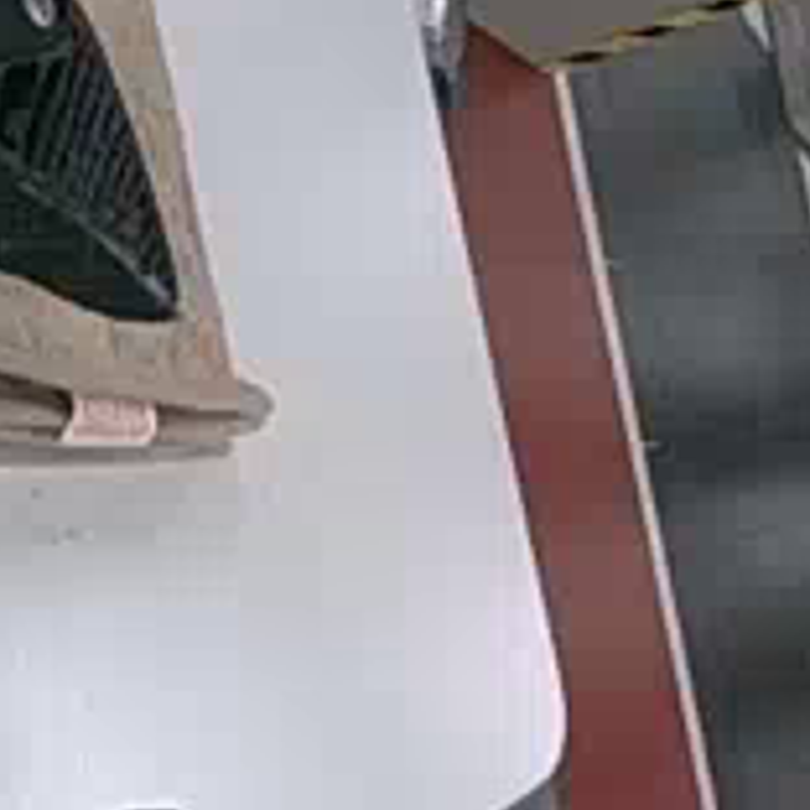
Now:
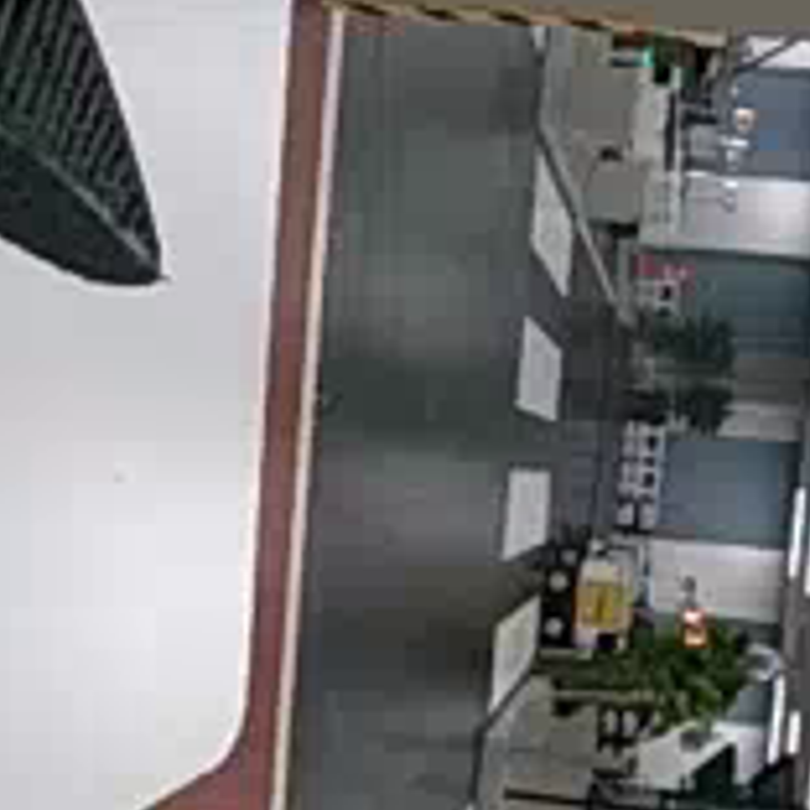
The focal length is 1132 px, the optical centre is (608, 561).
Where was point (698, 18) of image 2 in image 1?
out of view
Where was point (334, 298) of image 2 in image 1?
[636, 350]
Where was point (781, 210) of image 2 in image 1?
out of view
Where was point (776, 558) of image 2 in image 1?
out of view
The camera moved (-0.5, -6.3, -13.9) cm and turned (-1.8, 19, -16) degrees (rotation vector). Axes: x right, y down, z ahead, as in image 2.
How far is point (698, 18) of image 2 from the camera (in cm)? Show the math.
Same point in image 1: out of view, so can't triangulate
Depth ≈ 271.1 cm
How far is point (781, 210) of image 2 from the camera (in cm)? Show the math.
Same point in image 1: out of view, so can't triangulate
Depth ≈ 1135.9 cm
